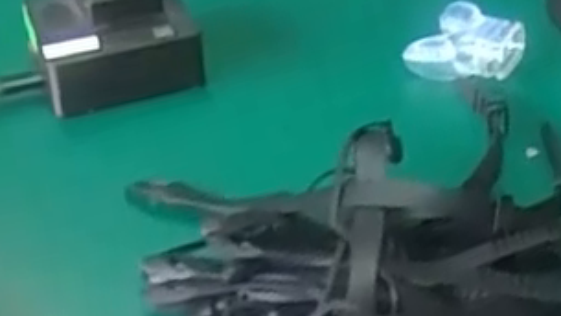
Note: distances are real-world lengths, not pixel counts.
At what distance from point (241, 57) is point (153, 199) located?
14.7 cm

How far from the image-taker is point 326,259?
0.423 m

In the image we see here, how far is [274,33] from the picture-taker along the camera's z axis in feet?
1.982

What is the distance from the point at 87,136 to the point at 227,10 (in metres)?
0.105

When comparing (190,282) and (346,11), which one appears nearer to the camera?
(190,282)

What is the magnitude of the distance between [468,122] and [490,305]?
173 mm

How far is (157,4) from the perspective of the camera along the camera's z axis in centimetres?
55.5

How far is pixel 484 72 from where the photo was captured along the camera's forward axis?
22.05 inches

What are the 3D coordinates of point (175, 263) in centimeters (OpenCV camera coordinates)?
(-4.1, 4.1, 44.2)

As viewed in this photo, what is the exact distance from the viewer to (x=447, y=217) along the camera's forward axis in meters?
0.444

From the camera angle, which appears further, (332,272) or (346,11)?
(346,11)

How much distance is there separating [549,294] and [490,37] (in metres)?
0.189

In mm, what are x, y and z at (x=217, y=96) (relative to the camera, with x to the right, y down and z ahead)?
(-32, -31, 567)

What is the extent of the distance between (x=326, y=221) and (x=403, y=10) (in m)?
0.200

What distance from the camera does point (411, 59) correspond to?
56.5 centimetres

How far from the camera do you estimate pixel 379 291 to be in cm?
41.1

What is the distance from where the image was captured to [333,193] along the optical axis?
0.449 m

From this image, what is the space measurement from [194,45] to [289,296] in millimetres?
170

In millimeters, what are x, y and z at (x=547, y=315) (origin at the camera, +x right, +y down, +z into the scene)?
(98, 58, 406)

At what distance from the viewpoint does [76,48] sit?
540 millimetres
